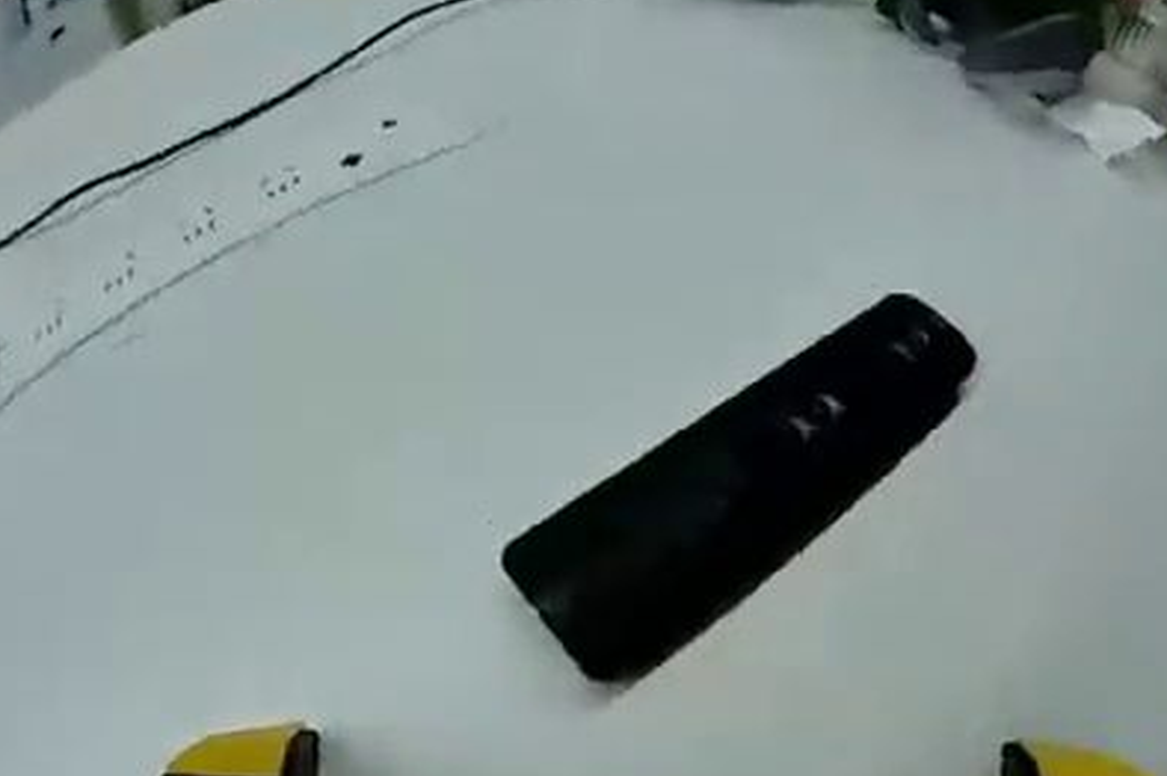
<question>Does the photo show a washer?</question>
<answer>No.</answer>
